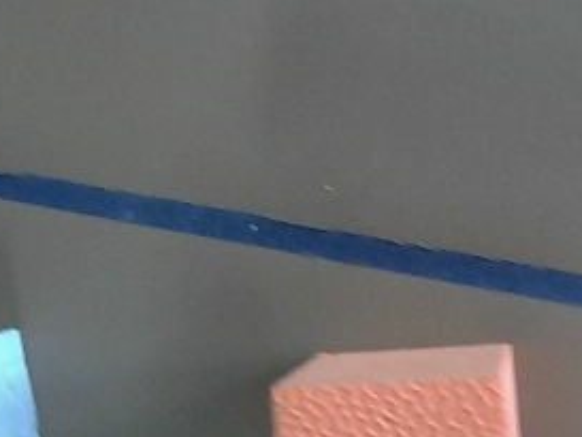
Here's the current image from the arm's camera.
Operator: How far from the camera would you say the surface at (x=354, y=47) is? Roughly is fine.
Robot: 12in
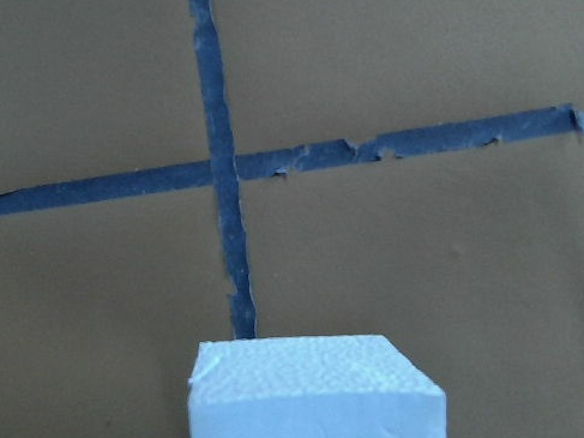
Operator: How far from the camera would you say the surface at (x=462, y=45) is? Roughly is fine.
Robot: 8in
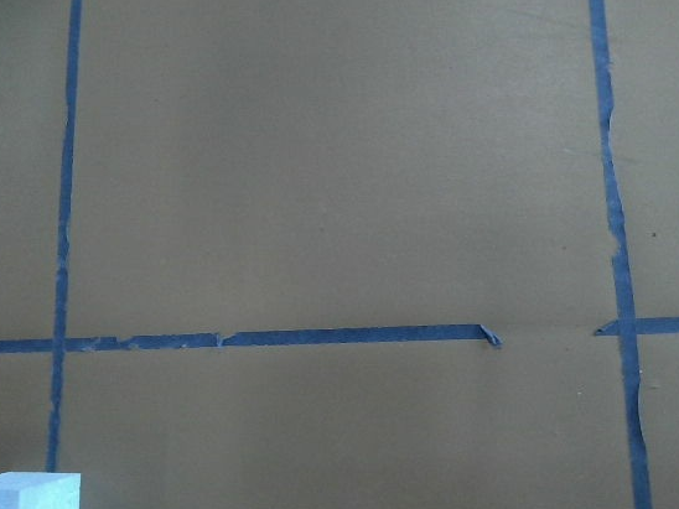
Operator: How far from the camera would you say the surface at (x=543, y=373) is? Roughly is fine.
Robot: 14in
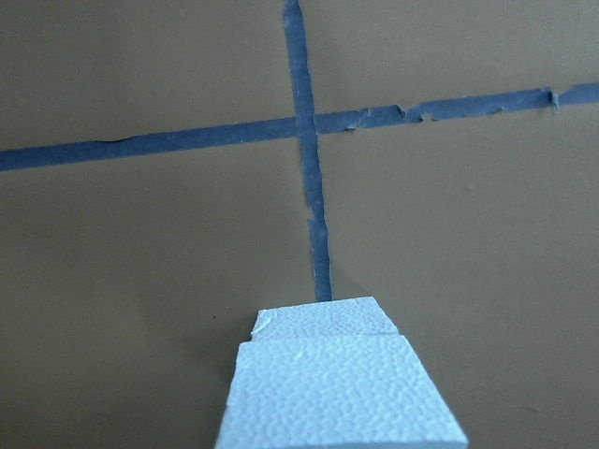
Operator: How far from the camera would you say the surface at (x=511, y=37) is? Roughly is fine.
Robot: 9in
